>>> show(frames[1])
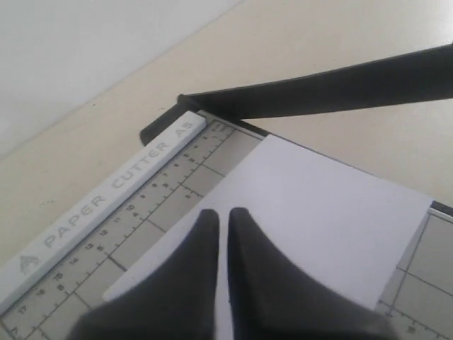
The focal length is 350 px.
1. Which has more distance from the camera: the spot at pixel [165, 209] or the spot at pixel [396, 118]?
spot at pixel [396, 118]
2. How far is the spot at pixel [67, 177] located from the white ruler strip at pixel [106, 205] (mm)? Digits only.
104
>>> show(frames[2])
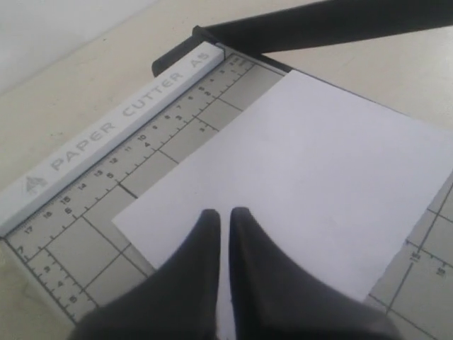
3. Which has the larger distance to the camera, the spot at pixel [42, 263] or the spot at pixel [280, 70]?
spot at pixel [280, 70]
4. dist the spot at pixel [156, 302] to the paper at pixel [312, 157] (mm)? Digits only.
128
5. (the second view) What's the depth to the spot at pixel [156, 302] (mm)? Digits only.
61
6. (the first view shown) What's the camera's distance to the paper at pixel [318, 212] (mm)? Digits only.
194
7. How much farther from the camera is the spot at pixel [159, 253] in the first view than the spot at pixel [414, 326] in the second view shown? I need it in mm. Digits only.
54
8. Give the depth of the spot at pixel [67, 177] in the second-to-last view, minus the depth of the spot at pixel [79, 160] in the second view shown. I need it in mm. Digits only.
107
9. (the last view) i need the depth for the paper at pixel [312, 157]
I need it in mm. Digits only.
174
